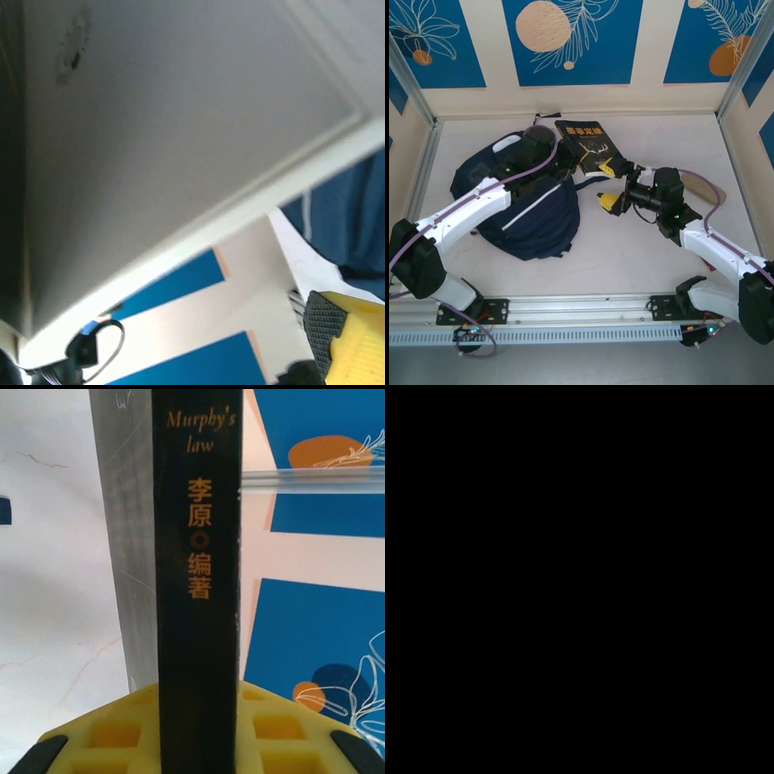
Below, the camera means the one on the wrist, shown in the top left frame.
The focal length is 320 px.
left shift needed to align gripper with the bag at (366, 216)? no
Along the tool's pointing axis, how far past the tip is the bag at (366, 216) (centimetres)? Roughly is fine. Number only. 16
